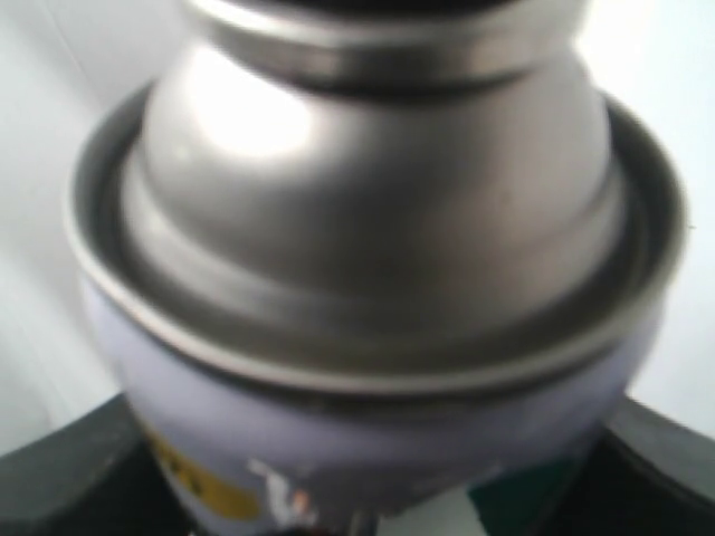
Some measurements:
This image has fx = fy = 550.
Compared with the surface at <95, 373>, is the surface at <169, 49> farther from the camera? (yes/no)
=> no
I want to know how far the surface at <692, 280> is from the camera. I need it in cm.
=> about 17.8 centimeters
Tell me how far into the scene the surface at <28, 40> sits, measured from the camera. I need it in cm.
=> about 57.5 centimeters
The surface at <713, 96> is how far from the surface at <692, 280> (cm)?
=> about 5.8 centimeters
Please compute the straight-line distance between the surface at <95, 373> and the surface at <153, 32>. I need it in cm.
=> about 47.9 centimeters
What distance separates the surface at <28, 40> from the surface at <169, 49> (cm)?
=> about 13.8 centimeters
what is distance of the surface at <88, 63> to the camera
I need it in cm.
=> about 60.4 centimeters
